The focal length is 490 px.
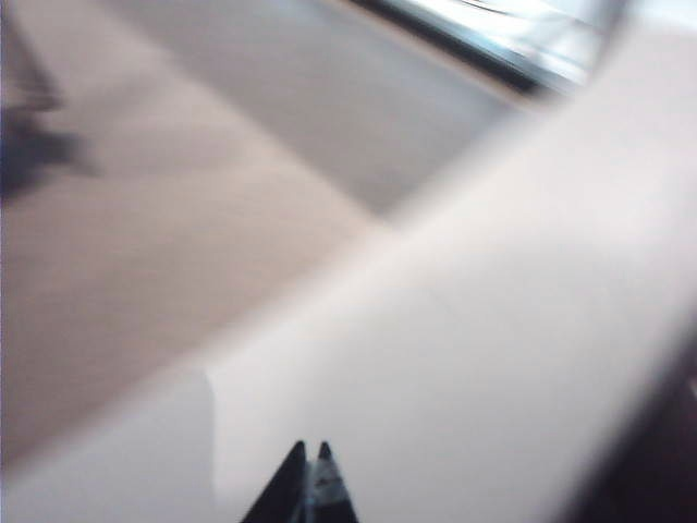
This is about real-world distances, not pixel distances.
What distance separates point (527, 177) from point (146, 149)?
3.920 ft

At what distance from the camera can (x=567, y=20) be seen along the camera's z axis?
136.8 cm

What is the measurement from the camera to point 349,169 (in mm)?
1269

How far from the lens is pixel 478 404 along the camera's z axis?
0.619 feet

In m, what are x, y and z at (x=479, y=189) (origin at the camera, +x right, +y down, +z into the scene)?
(0.063, -0.038, 0.257)

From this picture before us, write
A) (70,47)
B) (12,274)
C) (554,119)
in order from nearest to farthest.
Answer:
1. (554,119)
2. (12,274)
3. (70,47)

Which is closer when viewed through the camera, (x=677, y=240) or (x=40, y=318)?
(x=677, y=240)

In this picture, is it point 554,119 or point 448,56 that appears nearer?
point 554,119

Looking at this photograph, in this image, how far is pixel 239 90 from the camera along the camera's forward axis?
56.31 inches

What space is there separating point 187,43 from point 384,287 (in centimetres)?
160.8

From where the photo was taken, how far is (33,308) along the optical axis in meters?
0.964

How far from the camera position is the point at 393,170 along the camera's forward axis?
1.278 meters

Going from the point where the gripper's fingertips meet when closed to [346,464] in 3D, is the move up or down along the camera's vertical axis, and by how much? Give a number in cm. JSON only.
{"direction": "down", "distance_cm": 3.2}

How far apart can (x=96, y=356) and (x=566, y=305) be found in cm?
91.7

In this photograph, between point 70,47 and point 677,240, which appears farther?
point 70,47

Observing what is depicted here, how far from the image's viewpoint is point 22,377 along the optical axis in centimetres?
88.2

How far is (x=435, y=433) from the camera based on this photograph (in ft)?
0.594

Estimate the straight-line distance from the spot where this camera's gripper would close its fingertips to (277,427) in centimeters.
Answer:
8.7

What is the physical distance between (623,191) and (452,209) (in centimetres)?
9.6

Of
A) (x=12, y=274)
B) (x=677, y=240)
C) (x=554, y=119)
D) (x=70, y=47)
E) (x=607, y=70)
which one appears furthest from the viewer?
(x=70, y=47)

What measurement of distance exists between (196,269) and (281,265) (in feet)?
0.583

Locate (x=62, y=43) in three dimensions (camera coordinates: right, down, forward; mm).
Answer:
(-901, -670, 1511)

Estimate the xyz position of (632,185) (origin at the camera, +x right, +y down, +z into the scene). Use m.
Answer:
(0.148, -0.041, 0.268)

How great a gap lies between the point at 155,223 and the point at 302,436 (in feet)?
3.429

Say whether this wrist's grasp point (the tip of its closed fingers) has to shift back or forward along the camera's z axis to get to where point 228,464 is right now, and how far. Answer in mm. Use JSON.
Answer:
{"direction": "forward", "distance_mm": 74}

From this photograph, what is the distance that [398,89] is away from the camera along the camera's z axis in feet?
4.895

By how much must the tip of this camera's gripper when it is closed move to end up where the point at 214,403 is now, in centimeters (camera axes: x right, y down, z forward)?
(-4.3, 1.3, 8.6)
